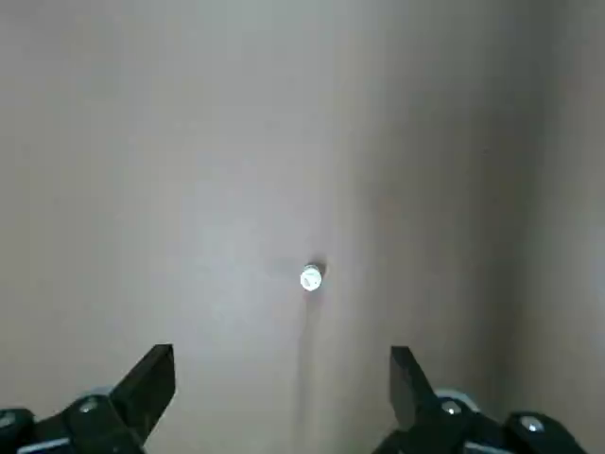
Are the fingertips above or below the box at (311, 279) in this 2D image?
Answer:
The fingertips appear below the box at (311, 279) in the 2D image.
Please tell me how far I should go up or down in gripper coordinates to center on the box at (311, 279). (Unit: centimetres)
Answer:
It's 7.7cm down.
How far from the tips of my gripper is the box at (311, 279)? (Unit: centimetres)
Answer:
The box at (311, 279) is 42.5cm away.
